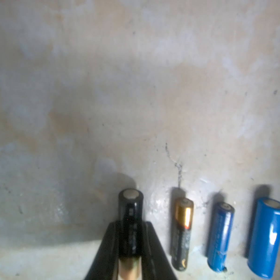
From the viewpoint of this photo, the point at (88, 88) is 7.8 cm away.
The image puts the fat blue battery near (267, 237) at a depth of 10.0 cm.
The actual distance between the slim blue battery near (220, 235) and the fat blue battery near (267, 237) is close to 3.0 cm.
The image puts the black-and-gold battery near (181, 233) at a depth of 9.2 cm.
The actual distance between the black-and-gold battery near (181, 233) and the black battery near (130, 210) is close to 3.6 cm.
The range from the camera to the slim blue battery near (220, 235) is 9.8 cm.
Between the point at (179, 230) and the point at (7, 220), the distance is 9.7 cm.
The 3D distance between the point at (6, 213) and the point at (14, 231) comes to 1.1 cm.
